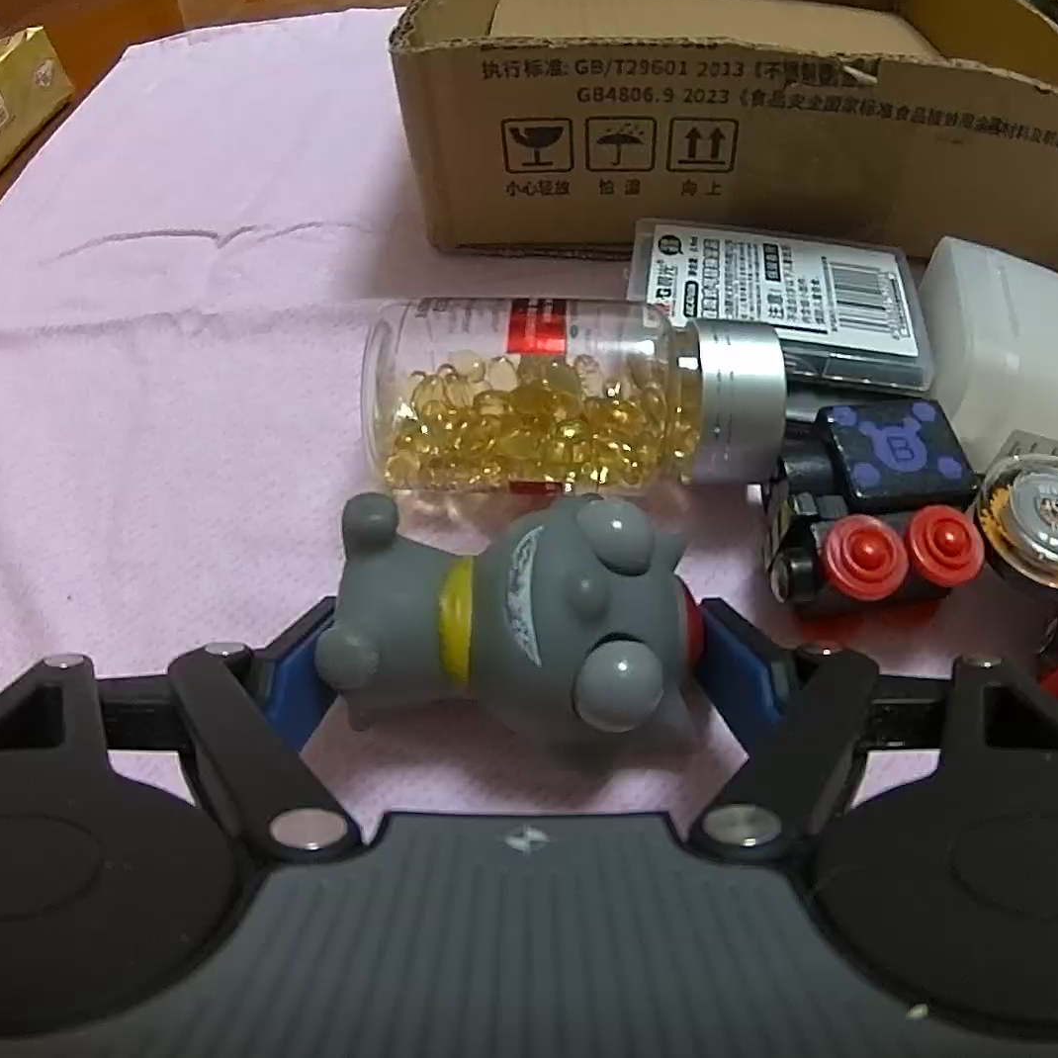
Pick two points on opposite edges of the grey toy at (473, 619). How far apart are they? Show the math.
Actual span ~ 6.7 cm
Edges: (334, 618), (700, 621)
Span in the image = sqrt((700 - 334)**2 + (621 - 618)**2) = 366 px
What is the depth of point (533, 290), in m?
0.226
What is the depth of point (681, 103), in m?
0.187
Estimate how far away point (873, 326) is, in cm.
18.5
